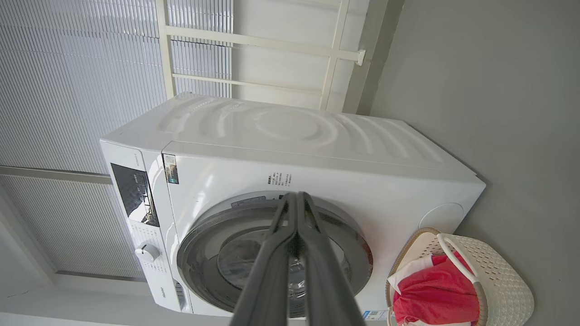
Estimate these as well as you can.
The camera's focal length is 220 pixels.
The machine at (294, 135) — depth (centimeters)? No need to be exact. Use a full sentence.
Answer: In this image, the depth of the machine at (294, 135) is roughly 63 cm.
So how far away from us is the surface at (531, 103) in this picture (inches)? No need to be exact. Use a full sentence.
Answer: The estimated depth of the surface at (531, 103) from the camera is 18 in.
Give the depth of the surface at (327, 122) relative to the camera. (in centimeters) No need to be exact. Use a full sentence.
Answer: The surface at (327, 122) has a depth from the camera of 79 cm.
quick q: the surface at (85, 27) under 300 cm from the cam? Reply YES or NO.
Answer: YES
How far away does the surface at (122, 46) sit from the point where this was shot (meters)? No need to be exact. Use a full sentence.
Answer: The estimated depth of the surface at (122, 46) from the camera is 1.18 m.
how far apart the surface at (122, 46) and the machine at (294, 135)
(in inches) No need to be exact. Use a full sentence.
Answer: The distance separating the surface at (122, 46) and the machine at (294, 135) is roughly 49 in.
